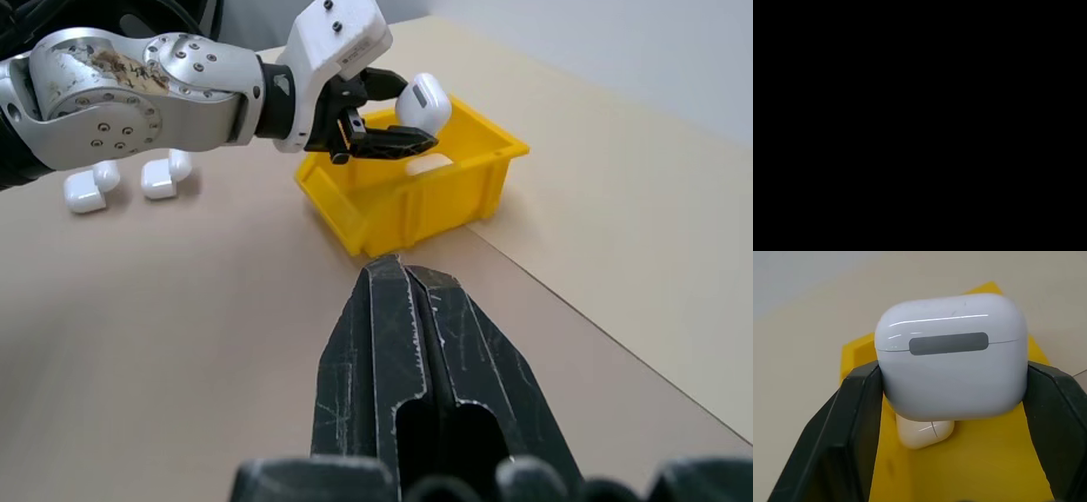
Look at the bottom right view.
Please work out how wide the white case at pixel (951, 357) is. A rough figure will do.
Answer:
2 inches
